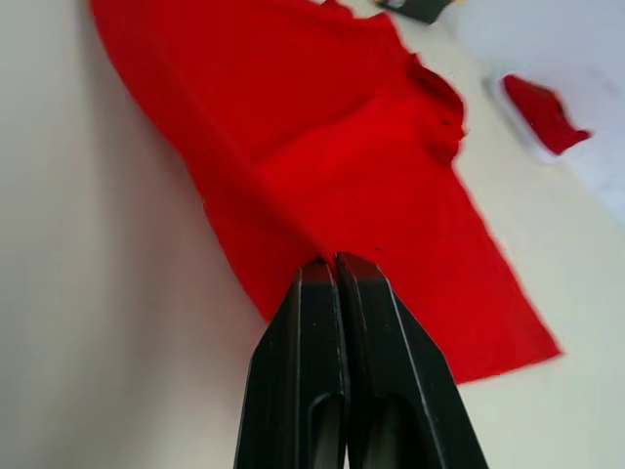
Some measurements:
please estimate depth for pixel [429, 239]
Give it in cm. approximately 26.7 centimeters
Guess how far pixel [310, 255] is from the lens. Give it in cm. approximately 10.1 centimeters
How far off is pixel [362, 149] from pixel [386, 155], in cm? approximately 2.6 centimeters
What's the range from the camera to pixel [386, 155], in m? approximately 0.293 meters
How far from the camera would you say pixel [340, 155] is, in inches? approximately 10.0 inches
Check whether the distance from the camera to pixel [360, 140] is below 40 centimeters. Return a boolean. true
